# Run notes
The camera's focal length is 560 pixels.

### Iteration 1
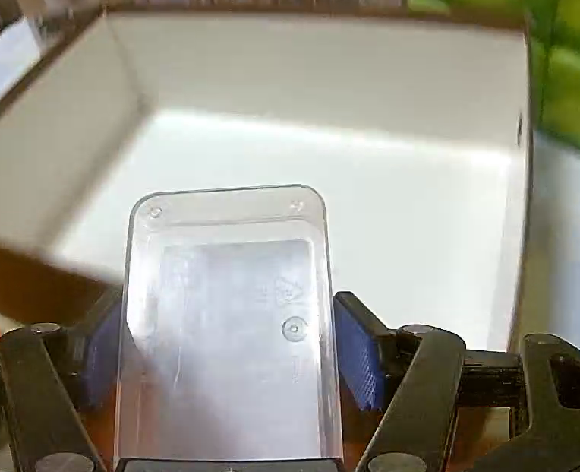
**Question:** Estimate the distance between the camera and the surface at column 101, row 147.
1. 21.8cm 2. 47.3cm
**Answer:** 2

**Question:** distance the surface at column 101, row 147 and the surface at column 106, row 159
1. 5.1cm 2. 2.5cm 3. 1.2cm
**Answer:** 3

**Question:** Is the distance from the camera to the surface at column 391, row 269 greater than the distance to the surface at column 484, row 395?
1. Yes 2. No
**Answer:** 1

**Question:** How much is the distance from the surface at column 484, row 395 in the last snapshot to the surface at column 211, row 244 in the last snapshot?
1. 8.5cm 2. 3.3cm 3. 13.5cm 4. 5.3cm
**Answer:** 1

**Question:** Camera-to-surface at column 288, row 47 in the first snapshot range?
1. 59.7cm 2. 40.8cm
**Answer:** 2


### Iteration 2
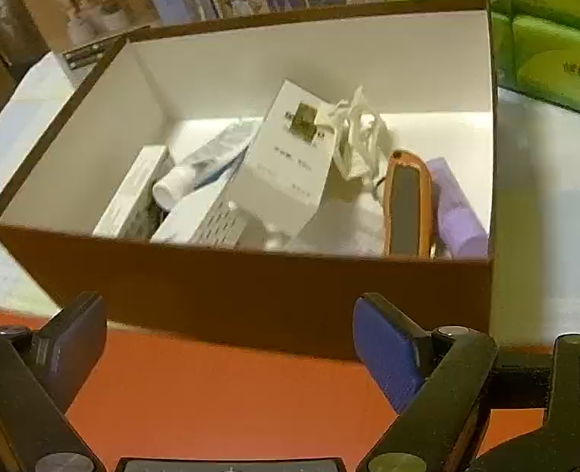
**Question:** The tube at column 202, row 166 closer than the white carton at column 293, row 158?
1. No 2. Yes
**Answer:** 1

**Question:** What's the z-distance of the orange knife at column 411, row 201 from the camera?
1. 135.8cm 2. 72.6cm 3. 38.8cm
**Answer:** 3

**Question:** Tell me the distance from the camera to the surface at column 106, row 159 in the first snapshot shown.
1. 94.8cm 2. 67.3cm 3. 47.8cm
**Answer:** 3

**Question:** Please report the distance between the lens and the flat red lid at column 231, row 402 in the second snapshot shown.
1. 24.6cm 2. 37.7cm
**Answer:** 2

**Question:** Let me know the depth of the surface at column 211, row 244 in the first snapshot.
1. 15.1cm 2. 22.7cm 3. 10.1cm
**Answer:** 1

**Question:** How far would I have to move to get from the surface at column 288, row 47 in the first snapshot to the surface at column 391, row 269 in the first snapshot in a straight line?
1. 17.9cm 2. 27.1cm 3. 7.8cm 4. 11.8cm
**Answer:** 1

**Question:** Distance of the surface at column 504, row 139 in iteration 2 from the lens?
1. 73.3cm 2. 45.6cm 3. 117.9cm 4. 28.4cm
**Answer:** 2

